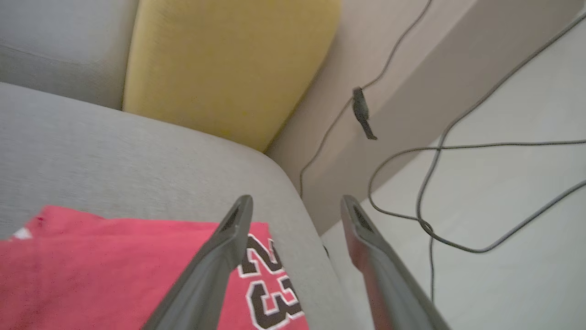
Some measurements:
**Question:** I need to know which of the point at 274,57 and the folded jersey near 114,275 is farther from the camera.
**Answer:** As for the point at 274,57 and the folded jersey near 114,275, the farther away is the point at 274,57.

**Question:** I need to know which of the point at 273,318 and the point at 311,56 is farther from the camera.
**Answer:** As for the point at 273,318 and the point at 311,56, the farther away is the point at 311,56.

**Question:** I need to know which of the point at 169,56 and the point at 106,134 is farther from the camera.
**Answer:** As for the point at 169,56 and the point at 106,134, the farther away is the point at 169,56.

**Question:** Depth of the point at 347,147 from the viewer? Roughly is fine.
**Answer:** Measured from the camera, the point at 347,147 is 407 mm away.

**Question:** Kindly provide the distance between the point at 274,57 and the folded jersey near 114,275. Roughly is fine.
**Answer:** The real-world distance between the point at 274,57 and the folded jersey near 114,275 is approximately 382 mm.

